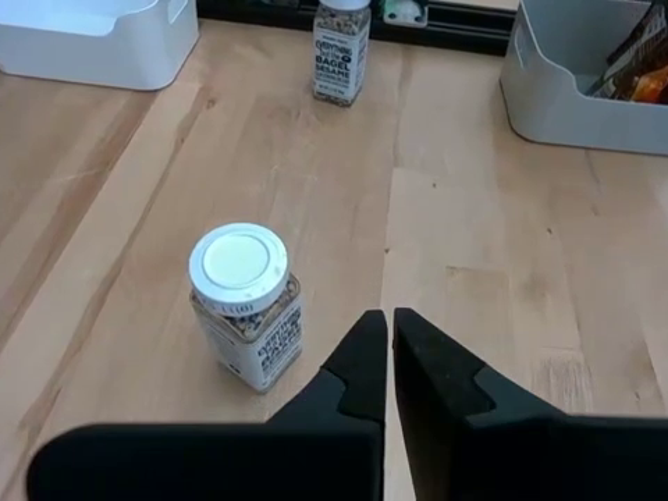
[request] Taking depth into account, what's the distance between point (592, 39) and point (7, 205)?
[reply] 57.2cm
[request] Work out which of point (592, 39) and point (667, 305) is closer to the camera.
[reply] point (667, 305)
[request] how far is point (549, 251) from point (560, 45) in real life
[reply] 26.2cm
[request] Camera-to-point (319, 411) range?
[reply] 6.1cm
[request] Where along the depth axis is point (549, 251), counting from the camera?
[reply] 35.1cm
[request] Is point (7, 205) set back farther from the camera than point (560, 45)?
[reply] no
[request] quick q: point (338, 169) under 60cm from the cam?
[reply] yes
